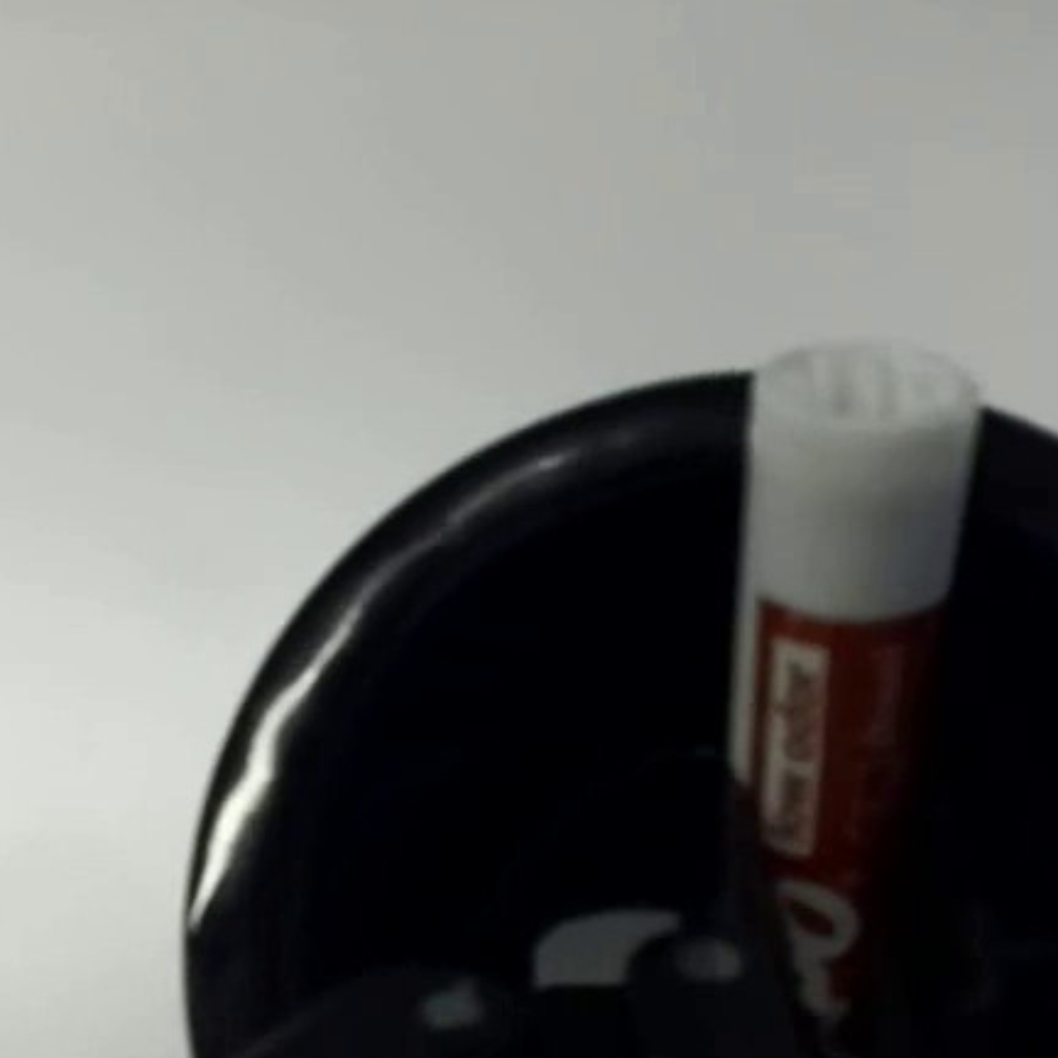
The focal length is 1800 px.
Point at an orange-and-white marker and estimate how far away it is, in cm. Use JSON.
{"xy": [865, 410], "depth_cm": 14.7}
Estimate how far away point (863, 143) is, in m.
0.272
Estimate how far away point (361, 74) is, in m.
0.284
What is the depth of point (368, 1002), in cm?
12.1
